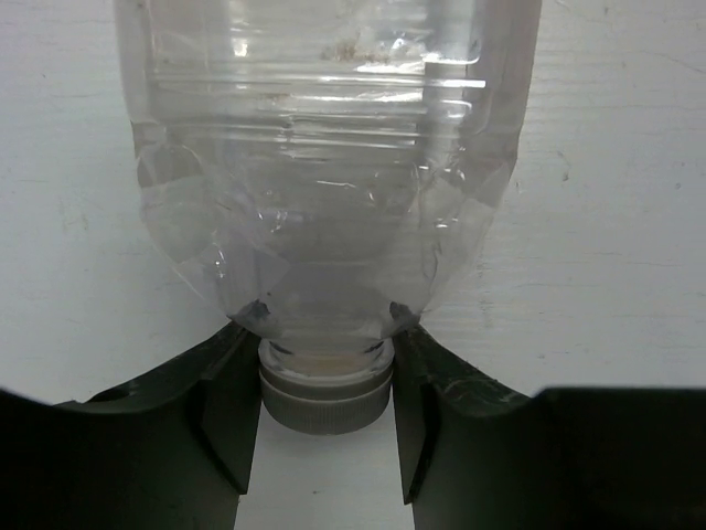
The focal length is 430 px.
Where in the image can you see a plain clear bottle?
[325, 166]

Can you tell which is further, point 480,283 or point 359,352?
point 480,283

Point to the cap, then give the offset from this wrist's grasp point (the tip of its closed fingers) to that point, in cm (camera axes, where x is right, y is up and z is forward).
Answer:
(328, 403), offset (0.1, -2.0, -3.1)

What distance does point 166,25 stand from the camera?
0.14m

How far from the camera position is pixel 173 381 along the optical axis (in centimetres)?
8.3

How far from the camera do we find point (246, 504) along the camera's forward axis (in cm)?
19.5

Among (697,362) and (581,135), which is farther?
(697,362)

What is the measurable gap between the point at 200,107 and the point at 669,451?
0.15m

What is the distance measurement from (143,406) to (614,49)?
172 millimetres

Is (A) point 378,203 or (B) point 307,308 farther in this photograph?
(A) point 378,203

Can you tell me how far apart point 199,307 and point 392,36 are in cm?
11.8

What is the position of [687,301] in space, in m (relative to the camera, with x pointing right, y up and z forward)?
(0.136, -0.013, 0.170)

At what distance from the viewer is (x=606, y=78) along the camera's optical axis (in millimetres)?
146

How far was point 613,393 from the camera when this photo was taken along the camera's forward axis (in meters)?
0.03

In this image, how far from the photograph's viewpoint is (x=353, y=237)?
5.38 inches

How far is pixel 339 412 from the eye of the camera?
0.12m

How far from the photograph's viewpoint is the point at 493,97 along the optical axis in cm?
14.9

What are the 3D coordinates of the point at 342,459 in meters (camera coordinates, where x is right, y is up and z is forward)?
(-0.001, -0.083, 0.189)
